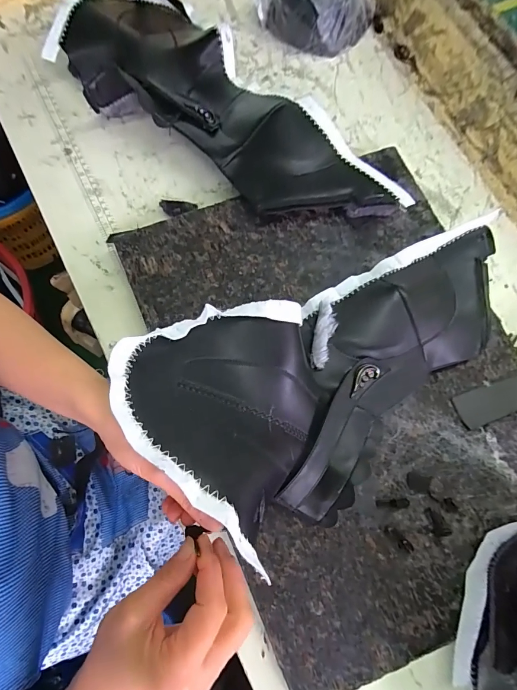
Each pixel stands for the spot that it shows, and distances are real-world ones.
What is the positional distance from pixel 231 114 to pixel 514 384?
17.12 inches

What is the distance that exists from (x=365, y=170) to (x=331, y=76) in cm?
19.3

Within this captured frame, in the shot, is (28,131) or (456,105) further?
(456,105)

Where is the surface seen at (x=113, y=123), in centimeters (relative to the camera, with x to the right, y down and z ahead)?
(-19.4, -27.3, 48.1)

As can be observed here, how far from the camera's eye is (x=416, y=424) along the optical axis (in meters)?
0.363

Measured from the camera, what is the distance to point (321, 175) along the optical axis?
449mm

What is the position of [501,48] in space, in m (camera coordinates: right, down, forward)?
(0.256, -0.310, 0.500)

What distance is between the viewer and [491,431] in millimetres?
372

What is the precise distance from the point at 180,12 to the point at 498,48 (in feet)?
1.298

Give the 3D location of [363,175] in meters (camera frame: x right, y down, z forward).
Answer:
(0.109, -0.177, 0.453)

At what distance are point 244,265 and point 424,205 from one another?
0.223m

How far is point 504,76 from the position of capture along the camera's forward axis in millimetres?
506

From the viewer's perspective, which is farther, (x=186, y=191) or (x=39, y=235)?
(x=39, y=235)

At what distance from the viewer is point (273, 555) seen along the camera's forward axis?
0.950ft

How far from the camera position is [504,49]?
1.636 ft

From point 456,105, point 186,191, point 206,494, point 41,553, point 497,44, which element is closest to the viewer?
point 206,494

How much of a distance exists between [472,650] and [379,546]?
0.113 meters

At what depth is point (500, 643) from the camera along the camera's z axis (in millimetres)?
278

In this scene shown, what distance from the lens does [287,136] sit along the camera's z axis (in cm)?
44.5

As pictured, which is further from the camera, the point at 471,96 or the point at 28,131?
the point at 471,96

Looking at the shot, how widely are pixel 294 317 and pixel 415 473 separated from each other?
0.199 m

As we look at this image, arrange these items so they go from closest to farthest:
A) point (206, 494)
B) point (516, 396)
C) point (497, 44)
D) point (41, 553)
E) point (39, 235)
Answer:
1. point (206, 494)
2. point (41, 553)
3. point (516, 396)
4. point (497, 44)
5. point (39, 235)

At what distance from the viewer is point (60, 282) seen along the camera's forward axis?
76.7 cm
